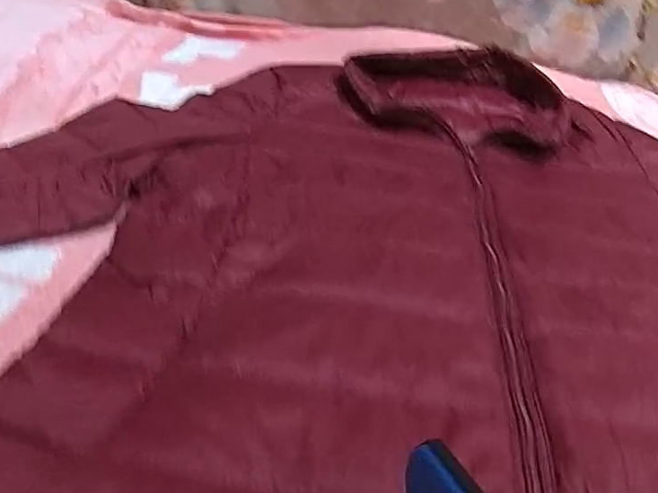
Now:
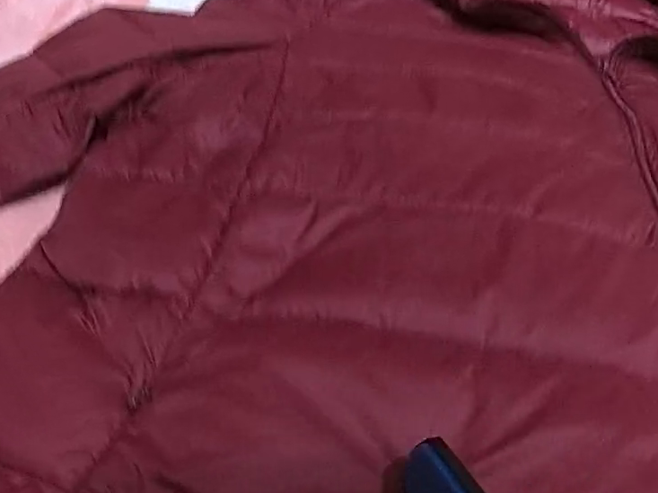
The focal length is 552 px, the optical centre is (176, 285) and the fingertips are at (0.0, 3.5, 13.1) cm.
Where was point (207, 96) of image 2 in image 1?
[201, 173]
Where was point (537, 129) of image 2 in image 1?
[412, 195]
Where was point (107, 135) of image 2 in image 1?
[140, 194]
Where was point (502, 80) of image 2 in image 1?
[392, 165]
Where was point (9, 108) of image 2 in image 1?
[65, 170]
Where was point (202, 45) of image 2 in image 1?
[192, 136]
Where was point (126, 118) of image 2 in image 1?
[150, 184]
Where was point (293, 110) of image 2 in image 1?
[255, 184]
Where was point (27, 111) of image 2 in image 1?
[79, 174]
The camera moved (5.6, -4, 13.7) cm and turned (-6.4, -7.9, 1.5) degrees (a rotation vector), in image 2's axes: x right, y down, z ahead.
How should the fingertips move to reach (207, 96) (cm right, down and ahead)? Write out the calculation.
Match in image 1: (201, 173)
Lens distortion: small
With the camera's turn undone = (201, 173) rotated by (6.4, 7.9, -1.5) degrees = (276, 103)
Shift in x = 276 - 207 = 69 px
Pixels from centre = 276 - 176 = 100 px
Depth = (focal length * move right - pixels from centre * move ahead) / shift = (552 * 5.6 - 100 * 13.7) / 69 = (3091.2 - 1370) / 69 = 1721.2 / 69 = 24.9 cm
Right of the camera ≈ 1.5 cm
Down from the camera ≈ -8.9 cm
Offset = (right, down, depth) - fingertips = (1.5, -8.9, 24.9) - (0.0, 3.5, 13.1) = (1.5, -12.4, 11.8) cm
Would closing now pinch that exact spot? no
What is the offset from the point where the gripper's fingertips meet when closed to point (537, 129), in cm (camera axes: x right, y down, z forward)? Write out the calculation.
Match in image 1: (412, 195)
Lens distortion: too large to triangulate
Estimated depth ≈ 19.3 cm
Right of the camera ≈ 15.6 cm
Down from the camera ≈ -6.7 cm
Offset = (right, down, depth) - fingertips = (15.6, -6.7, 19.3) - (0.0, 3.5, 13.1) = (15.6, -10.2, 6.2) cm
Would closing now pinch that exact spot? no
